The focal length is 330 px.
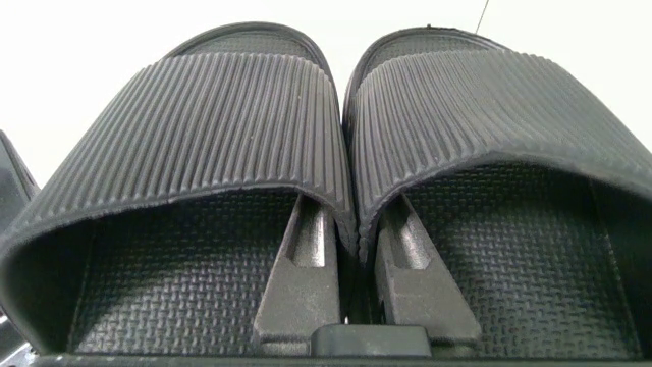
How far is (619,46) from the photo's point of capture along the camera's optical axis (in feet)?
1.166

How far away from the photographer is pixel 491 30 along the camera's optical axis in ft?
1.296

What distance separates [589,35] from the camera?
0.366 m

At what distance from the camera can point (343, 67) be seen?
0.430 meters

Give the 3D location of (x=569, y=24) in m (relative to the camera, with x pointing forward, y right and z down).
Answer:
(0.374, 0.279, -0.177)

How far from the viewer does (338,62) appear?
43.1cm

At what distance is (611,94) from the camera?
0.343 meters

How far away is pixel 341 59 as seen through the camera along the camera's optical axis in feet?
1.394

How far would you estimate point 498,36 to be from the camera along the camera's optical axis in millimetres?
393
